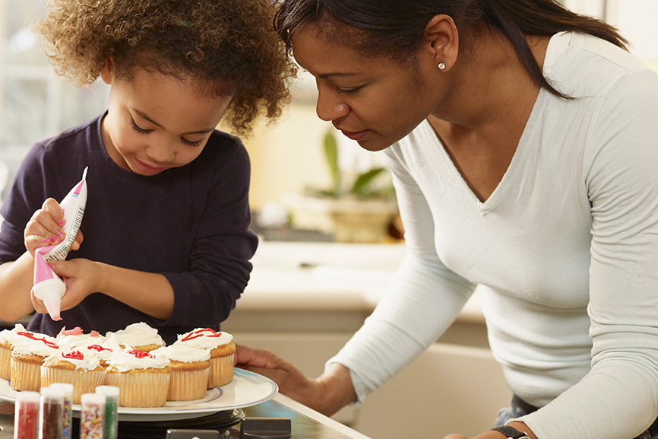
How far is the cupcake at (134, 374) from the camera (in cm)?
164.3
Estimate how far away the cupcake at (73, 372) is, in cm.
164.1
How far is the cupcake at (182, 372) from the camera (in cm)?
169.0
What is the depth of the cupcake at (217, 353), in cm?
176.0
